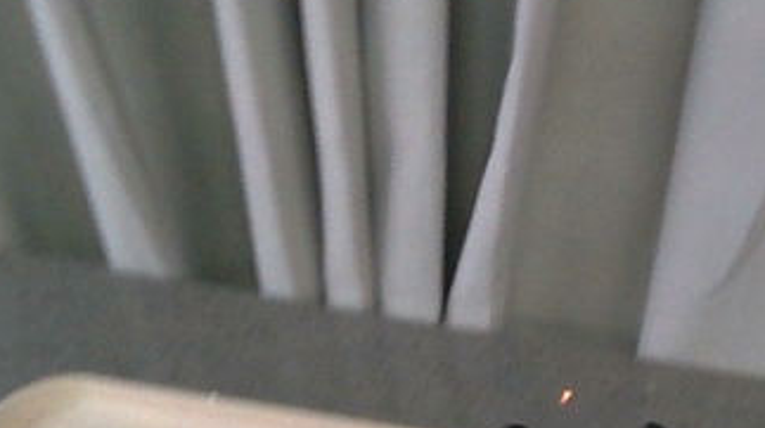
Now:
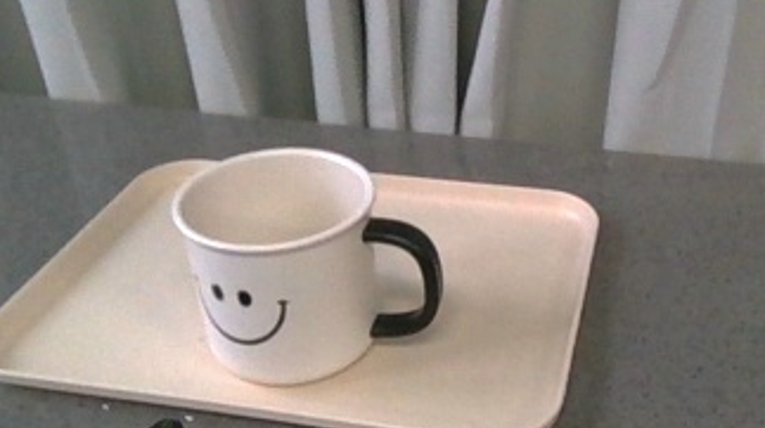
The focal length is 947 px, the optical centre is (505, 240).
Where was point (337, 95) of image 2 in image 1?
[284, 265]
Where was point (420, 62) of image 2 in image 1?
[393, 235]
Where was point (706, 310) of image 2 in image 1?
out of view
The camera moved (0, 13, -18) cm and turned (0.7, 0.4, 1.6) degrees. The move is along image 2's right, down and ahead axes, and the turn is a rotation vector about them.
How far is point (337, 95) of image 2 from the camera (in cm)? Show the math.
Same point in image 1: (284, 265)
Lens distortion: small
Without the rotation = (284, 265) rotated by (-0.7, -0.4, -1.6) degrees = (278, 283)
Parallax in y = 283 - 95 = 188 px
Pixels from centre = 283 - 240 = 43 px
Depth = (focal length × move down - pixels from centre × move ahead) / parallax = (947 × 13 - 43 × (-18)) / 188 = (12311 - (-774)) / 188 = 13085 / 188 = 69.6 cm
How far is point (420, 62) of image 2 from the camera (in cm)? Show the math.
Same point in image 1: (393, 235)
Lens distortion: small
Without the rotation = (393, 235) rotated by (-0.7, -0.4, -1.6) degrees = (386, 250)
Parallax in y = 250 - 62 = 188 px
Pixels from centre = 250 - 240 = 10 px
Depth = (focal length × move down - pixels from centre × move ahead) / parallax = (947 × 13 - 10 × (-18)) / 188 = (12311 - (-180)) / 188 = 12491 / 188 = 66.4 cm
